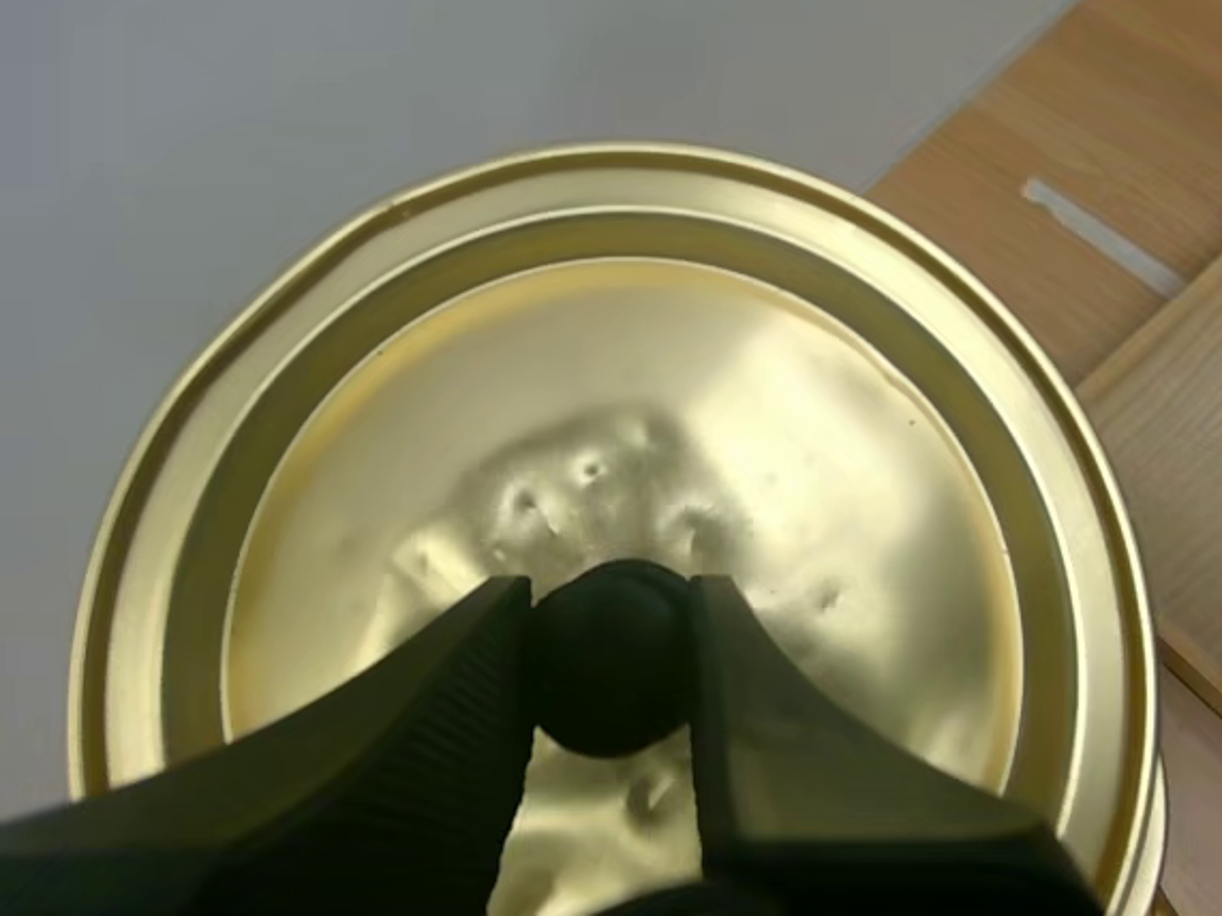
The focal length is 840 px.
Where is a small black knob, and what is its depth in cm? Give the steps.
Location: (606, 670)
Endpoints: (607, 563), (607, 756)
Size in pixels = 756 − 563 = 193 px
Real size ≈ 2.7 cm
Depth = focal length × real size / size in pixels = 840 × 2.7 / 193 = 11.8 cm
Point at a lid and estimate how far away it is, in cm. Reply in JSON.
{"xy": [563, 360], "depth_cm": 15.0}
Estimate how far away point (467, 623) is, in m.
0.103
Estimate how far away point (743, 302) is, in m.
0.152
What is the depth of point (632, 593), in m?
0.119
